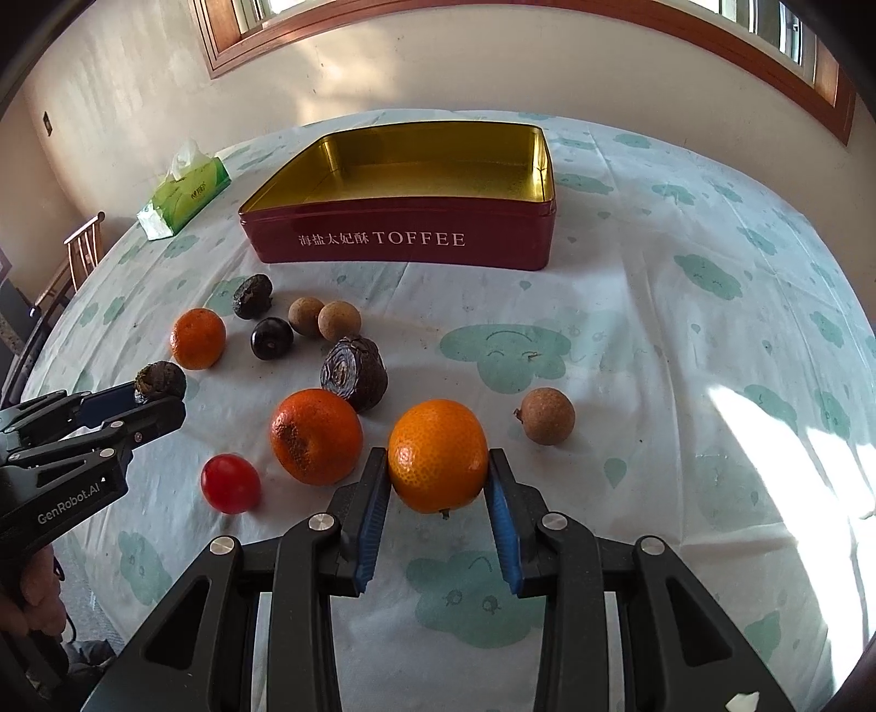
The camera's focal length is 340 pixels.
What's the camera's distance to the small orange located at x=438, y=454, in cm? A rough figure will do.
About 10 centimeters.
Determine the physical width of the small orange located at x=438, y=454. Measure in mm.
Maybe 33 millimeters.
